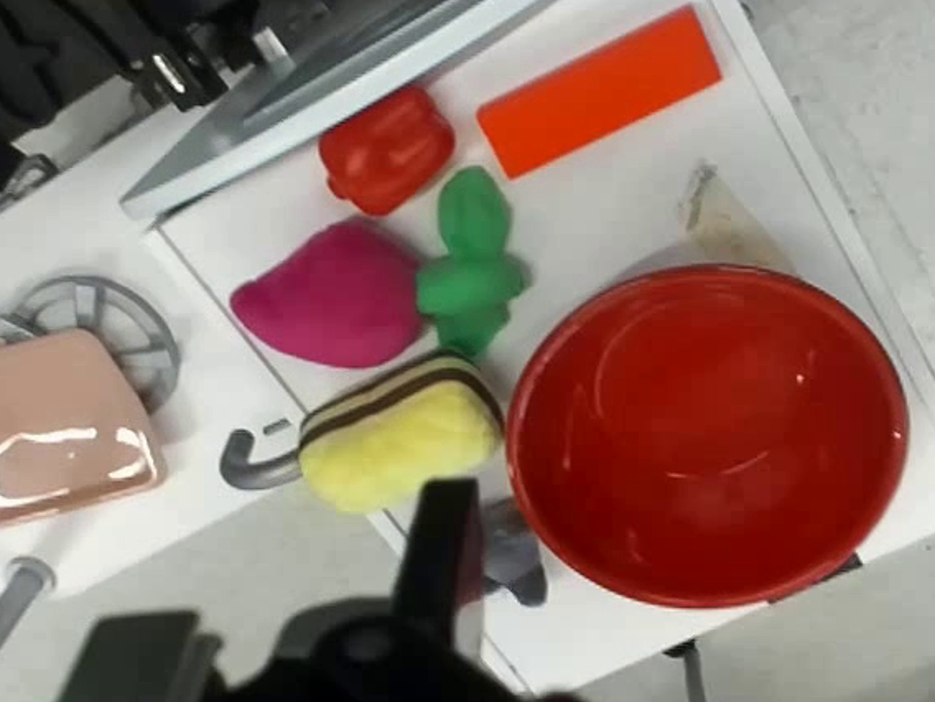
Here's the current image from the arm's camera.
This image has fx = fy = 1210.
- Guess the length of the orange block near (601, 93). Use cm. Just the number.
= 9.0
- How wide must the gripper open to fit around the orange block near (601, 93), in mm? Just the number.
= 31
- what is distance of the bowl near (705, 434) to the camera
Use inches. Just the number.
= 21.1
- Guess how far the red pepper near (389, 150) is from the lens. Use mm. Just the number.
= 436
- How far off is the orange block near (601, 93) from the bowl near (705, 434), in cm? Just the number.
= 16.2
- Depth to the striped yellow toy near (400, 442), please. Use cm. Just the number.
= 48.6
